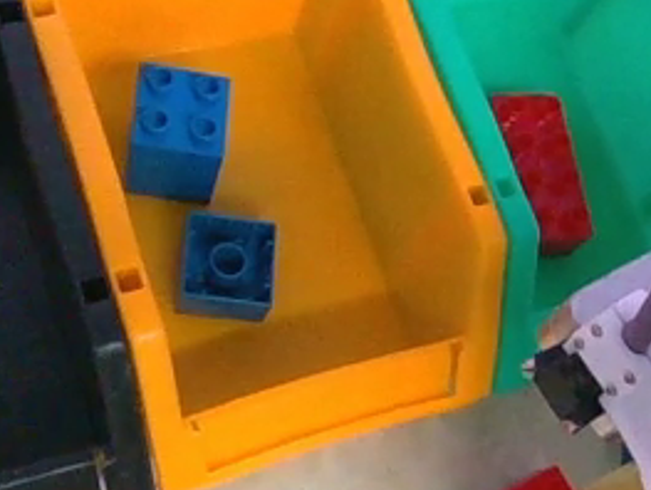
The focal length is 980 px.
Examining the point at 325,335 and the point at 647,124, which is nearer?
the point at 325,335

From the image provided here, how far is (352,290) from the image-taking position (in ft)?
1.217

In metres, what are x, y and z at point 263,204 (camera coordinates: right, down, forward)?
(-0.023, -0.015, 0.376)

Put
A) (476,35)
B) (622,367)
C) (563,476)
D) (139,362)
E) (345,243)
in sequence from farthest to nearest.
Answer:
(476,35) → (345,243) → (563,476) → (139,362) → (622,367)

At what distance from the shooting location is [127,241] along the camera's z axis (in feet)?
0.908

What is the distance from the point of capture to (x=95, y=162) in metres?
0.284

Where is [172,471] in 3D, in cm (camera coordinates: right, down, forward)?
(-4.7, 6.9, 29.4)

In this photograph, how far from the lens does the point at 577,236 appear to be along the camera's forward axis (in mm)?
385

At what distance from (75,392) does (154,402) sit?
0.209 ft

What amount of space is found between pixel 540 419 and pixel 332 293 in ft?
0.313

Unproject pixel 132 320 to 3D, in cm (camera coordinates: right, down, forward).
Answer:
(-5.3, 2.1, 26.8)

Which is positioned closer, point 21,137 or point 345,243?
point 21,137

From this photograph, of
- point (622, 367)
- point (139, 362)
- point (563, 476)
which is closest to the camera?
point (622, 367)

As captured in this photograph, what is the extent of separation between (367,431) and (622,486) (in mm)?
87

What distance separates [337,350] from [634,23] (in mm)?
179

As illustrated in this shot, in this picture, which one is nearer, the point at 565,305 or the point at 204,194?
the point at 565,305

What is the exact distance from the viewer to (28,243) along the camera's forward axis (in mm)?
349

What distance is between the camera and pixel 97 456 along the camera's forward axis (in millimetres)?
283

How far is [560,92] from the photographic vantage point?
0.431m

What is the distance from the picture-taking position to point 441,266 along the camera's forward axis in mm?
332

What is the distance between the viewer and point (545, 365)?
262mm

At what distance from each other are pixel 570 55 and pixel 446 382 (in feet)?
0.593

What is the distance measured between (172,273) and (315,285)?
5.4 cm
